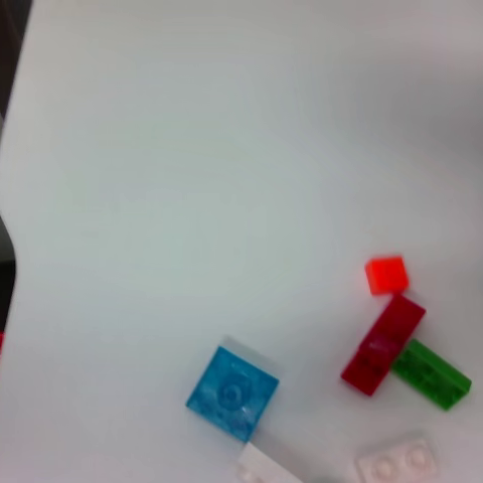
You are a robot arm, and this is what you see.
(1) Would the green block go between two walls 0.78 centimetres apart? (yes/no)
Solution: No.
